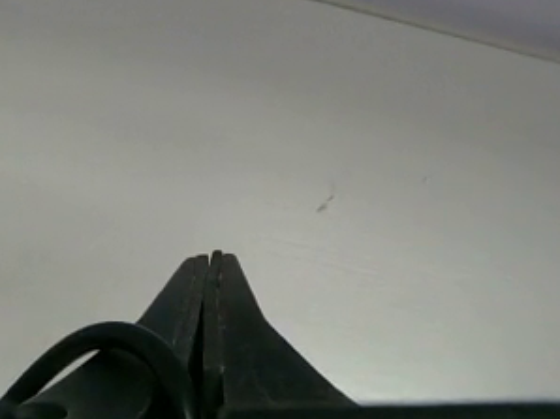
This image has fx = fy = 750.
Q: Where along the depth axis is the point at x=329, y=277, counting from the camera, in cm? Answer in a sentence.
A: The point at x=329, y=277 sits 50.7 cm from the camera.
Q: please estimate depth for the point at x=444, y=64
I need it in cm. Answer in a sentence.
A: The distance from the camera to the point at x=444, y=64 is 61.5 cm.
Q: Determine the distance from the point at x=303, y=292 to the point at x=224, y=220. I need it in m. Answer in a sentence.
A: Measured point to point, the point at x=303, y=292 and the point at x=224, y=220 are 0.073 m apart.
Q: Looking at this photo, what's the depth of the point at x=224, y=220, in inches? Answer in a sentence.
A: Looking through the camera, the point at x=224, y=220 is about 20.2 in away.
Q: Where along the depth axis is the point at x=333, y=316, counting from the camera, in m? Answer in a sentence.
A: From where the picture was taken, the point at x=333, y=316 is about 0.494 m away.
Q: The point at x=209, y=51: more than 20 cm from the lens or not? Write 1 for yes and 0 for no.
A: 1
